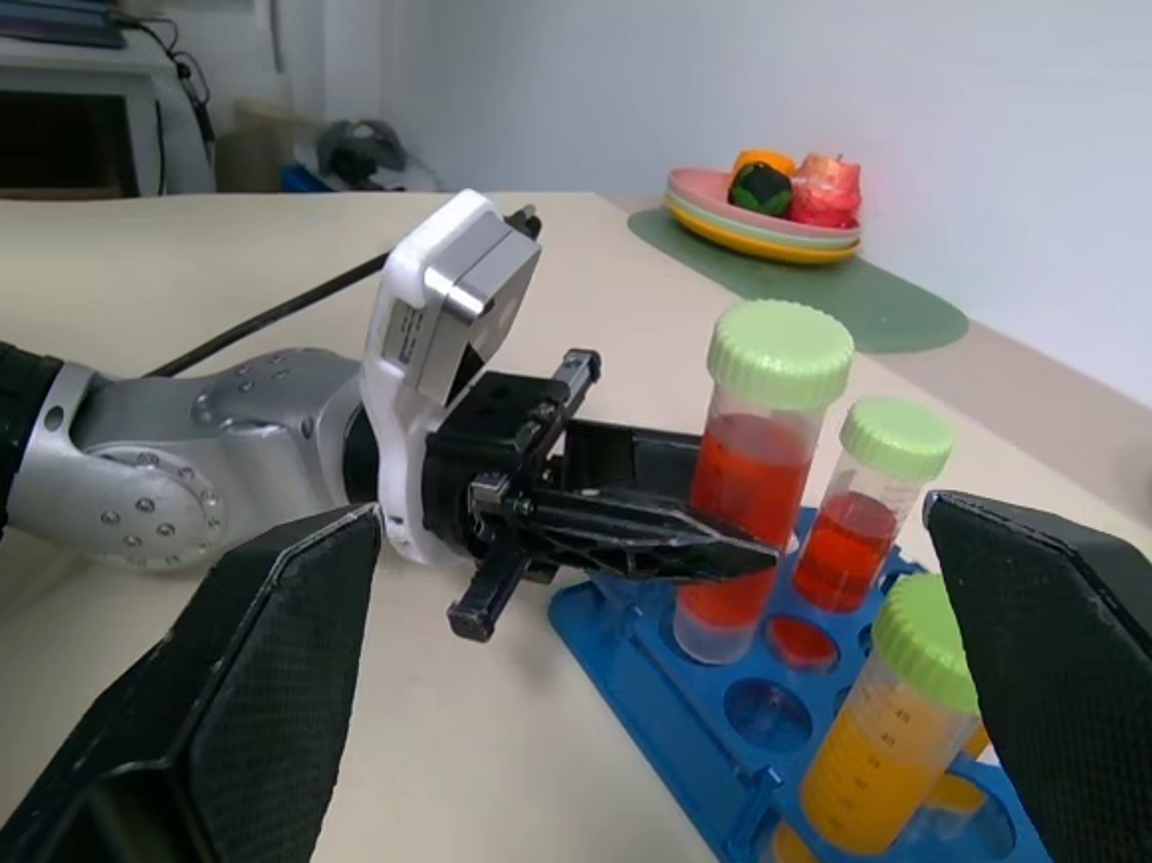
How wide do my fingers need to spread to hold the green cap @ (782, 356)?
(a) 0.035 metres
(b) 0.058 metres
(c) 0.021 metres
a

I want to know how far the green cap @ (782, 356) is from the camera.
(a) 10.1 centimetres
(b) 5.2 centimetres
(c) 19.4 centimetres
c

